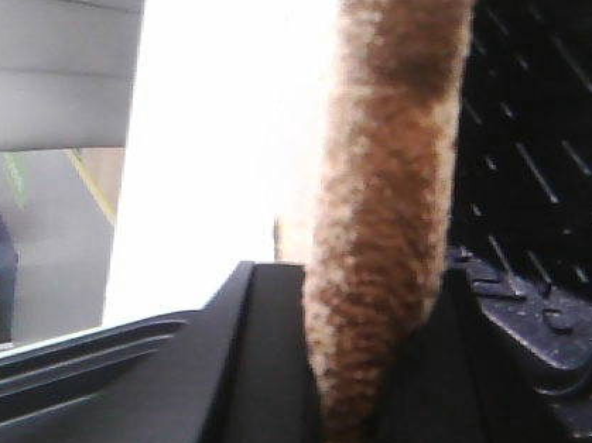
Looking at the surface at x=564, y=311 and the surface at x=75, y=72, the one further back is the surface at x=75, y=72.
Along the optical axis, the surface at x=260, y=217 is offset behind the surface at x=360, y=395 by 304 millimeters.
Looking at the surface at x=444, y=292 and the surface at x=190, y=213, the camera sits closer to the surface at x=444, y=292.
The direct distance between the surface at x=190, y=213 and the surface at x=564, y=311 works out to 356 millimeters.
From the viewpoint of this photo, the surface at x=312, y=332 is 91 millimeters away.
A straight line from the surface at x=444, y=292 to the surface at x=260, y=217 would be 295 millimeters long.
